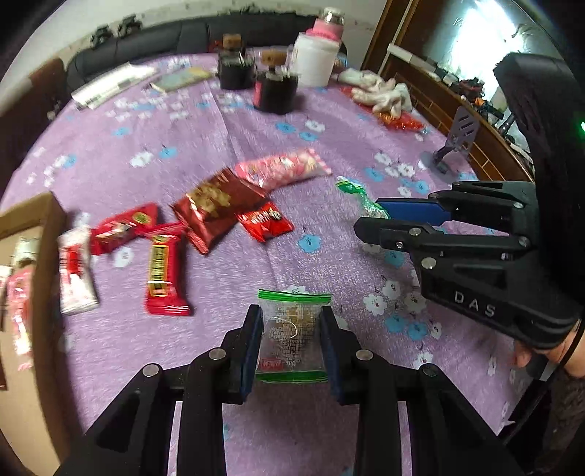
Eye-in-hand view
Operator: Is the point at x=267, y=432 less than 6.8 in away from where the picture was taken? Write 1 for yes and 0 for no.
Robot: 1
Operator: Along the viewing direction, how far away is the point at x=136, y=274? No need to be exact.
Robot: 6 in
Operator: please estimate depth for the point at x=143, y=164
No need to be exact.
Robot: 8 in
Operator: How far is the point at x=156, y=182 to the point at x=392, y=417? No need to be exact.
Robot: 9 in
